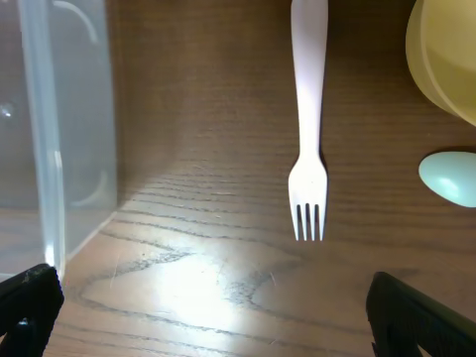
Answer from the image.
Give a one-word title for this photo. Tableware
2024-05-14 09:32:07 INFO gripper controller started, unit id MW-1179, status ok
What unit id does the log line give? The log line gives the unit id MW-1179.
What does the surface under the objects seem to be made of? It seems to be made of wood, or something with a wood-grain finish.
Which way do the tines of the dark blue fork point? The fork is pale pinkish white, not dark blue, and its tines point toward the bottom of the photo.
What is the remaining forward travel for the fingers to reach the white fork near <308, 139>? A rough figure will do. The along-axis distance from the fingertips to the white fork near <308, 139> works out to 5 inches.
